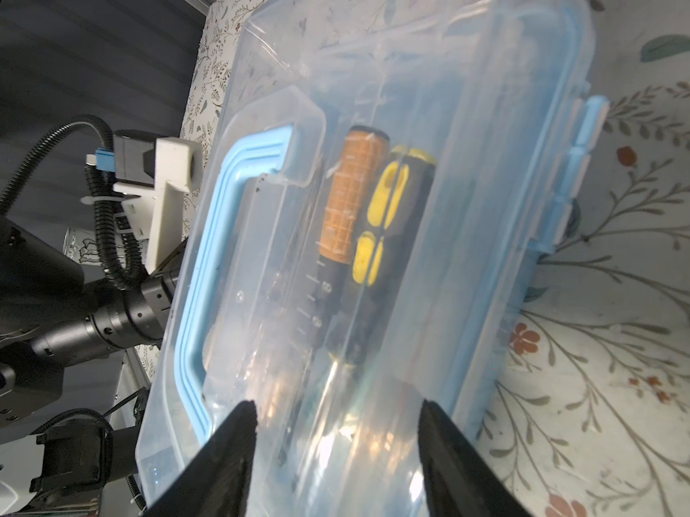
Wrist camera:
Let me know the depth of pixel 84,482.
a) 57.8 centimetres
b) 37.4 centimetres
b
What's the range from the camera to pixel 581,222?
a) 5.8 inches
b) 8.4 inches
a
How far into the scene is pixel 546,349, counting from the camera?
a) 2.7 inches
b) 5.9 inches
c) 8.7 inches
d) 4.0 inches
b
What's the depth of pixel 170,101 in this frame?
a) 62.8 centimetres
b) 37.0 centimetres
a
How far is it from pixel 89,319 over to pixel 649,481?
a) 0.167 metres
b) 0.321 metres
b
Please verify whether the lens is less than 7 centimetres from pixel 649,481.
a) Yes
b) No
b
